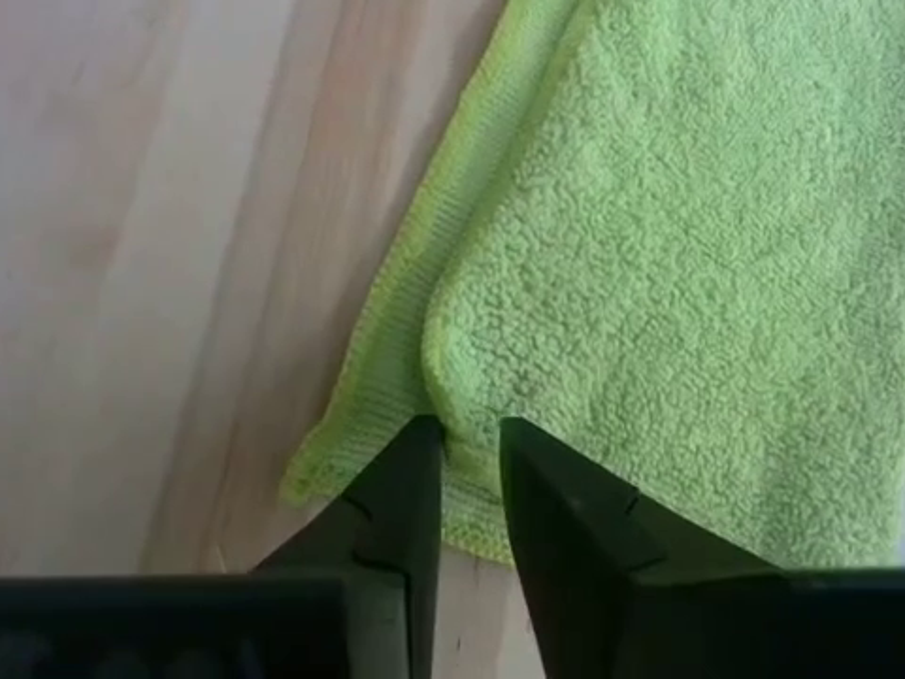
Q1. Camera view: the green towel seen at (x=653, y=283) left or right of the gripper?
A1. right

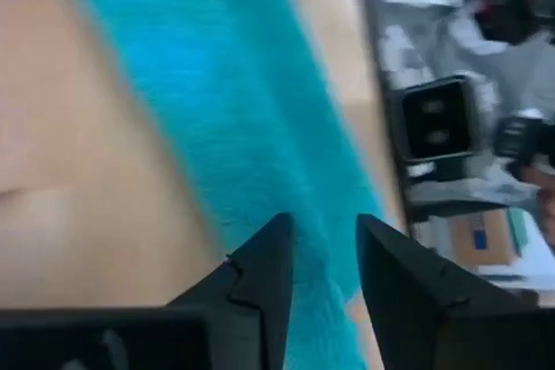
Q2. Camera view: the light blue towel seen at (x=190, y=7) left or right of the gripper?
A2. left

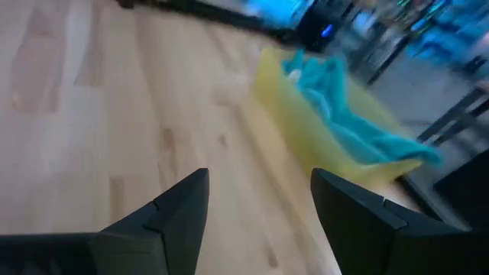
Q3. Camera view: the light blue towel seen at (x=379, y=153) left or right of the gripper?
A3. right

